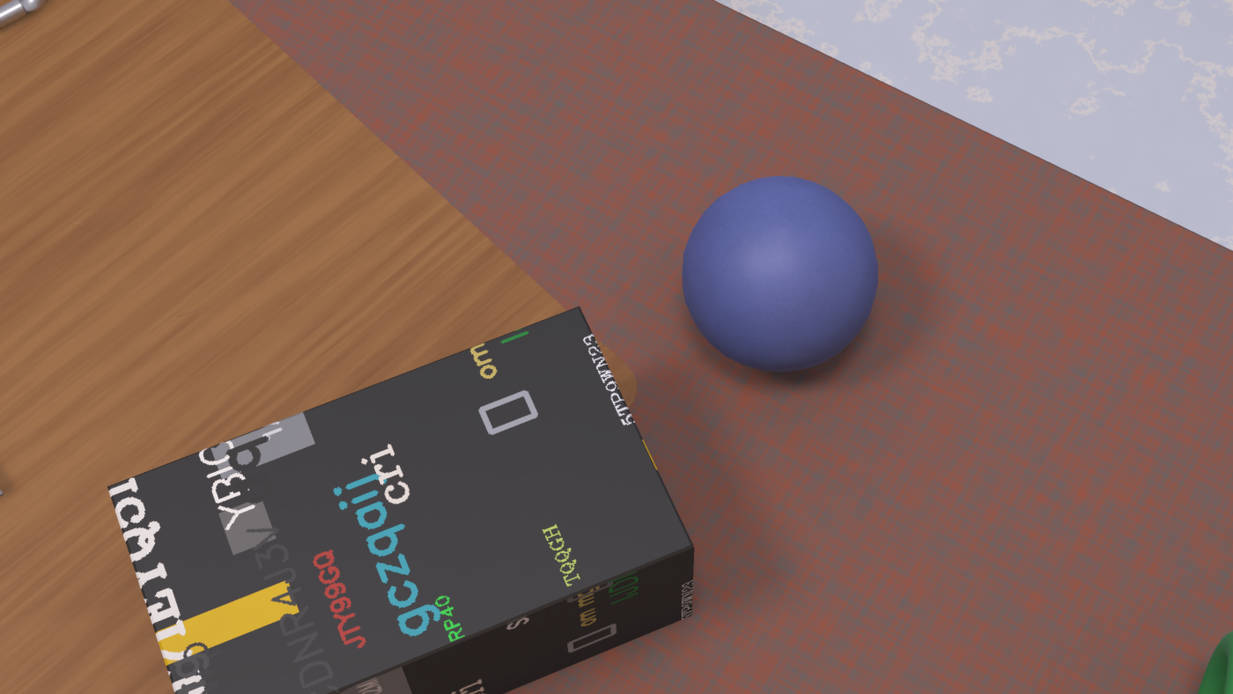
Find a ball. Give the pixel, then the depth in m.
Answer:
(779,274), 0.621 m

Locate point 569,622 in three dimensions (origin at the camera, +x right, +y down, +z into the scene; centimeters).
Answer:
(-1.4, 8.5, 59.0)

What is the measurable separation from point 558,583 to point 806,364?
12.5cm

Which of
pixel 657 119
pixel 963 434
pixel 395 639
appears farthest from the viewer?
pixel 657 119

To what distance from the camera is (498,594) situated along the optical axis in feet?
1.878

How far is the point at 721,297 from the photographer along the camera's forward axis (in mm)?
630

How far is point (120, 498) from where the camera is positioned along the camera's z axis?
23.21 inches

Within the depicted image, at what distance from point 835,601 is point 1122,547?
0.098 m

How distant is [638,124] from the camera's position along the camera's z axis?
0.724m

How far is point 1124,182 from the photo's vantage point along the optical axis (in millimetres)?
1697

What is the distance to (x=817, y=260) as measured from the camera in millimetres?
623

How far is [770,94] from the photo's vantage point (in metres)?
0.729

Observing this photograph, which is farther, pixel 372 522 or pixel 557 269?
pixel 557 269

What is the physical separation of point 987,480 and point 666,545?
0.135 m

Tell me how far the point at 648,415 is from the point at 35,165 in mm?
253

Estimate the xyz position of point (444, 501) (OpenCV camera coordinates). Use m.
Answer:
(-0.053, 0.047, 0.587)

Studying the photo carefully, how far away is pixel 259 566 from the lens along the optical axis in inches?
22.76

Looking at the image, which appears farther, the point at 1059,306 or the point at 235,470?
the point at 1059,306
